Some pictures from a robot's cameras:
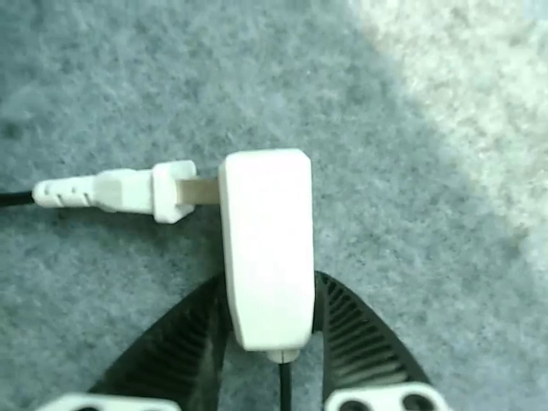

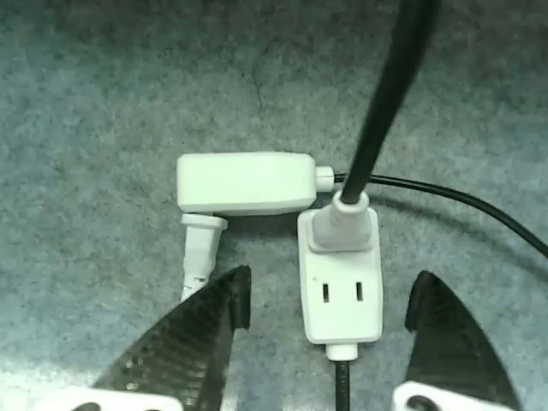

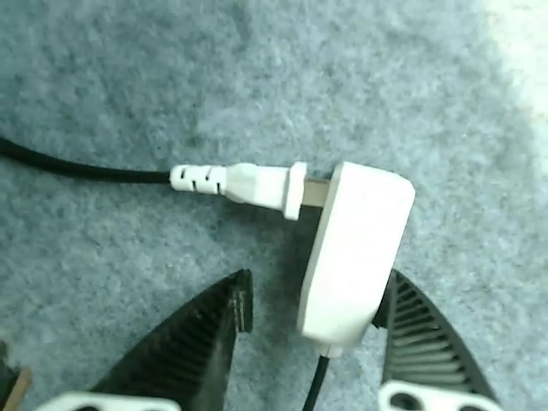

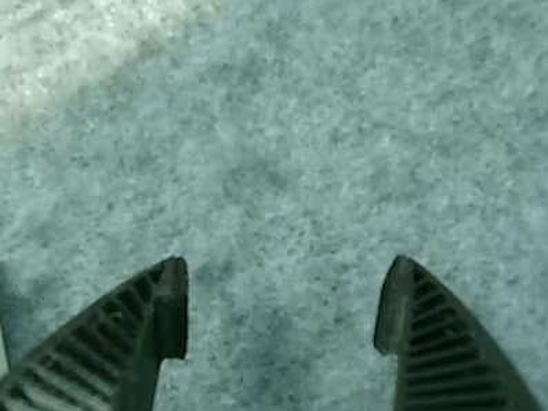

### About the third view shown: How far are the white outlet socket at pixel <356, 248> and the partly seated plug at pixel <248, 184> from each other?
3 centimeters

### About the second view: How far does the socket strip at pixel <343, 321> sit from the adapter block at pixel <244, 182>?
6 centimeters

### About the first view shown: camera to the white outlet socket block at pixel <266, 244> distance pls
10 centimeters

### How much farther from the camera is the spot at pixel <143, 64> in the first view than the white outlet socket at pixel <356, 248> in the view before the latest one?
4 centimeters

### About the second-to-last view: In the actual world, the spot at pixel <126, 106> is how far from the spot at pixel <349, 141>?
7 centimeters

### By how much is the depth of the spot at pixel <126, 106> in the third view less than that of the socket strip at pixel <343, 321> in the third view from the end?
2 centimeters

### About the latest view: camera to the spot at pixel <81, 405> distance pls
8 centimeters

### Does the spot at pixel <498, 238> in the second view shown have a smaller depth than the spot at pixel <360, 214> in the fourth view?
no

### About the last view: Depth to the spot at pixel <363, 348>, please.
13 centimeters

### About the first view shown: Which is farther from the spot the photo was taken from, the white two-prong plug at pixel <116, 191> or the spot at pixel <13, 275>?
the spot at pixel <13, 275>

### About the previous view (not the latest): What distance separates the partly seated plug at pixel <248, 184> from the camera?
11 centimeters

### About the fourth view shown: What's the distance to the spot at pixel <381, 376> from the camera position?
13 centimeters

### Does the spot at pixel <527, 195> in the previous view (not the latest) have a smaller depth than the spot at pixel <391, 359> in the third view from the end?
yes

